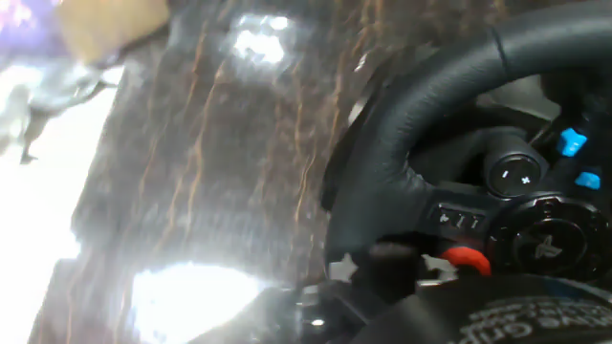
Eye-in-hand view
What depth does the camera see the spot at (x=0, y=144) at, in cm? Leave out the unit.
36.4
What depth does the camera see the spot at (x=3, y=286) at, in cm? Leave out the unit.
35.3
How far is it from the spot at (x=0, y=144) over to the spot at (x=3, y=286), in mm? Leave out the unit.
117
